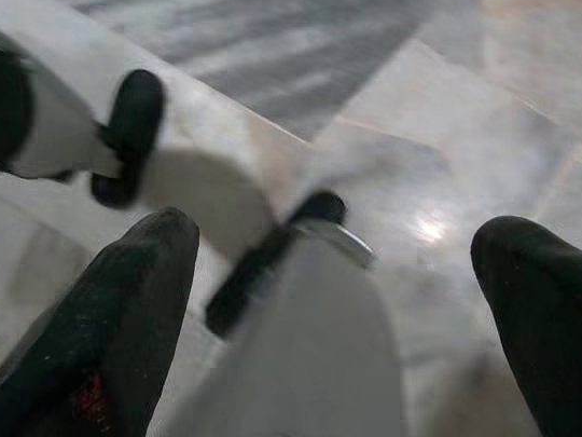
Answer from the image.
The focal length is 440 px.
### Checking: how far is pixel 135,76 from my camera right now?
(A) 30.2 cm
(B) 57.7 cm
(B)

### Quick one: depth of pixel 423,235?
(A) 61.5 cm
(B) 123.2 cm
(A)

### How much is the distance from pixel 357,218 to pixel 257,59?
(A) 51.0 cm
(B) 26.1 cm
(B)

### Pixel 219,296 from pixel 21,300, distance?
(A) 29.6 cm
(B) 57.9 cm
(A)

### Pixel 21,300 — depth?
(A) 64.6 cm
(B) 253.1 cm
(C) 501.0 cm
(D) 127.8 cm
(A)

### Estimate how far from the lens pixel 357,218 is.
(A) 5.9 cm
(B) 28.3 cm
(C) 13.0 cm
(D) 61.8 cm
(D)

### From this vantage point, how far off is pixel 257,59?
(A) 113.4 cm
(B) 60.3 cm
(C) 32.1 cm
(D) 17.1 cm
(B)

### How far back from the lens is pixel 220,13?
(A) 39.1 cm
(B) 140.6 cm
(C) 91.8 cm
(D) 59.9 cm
(D)

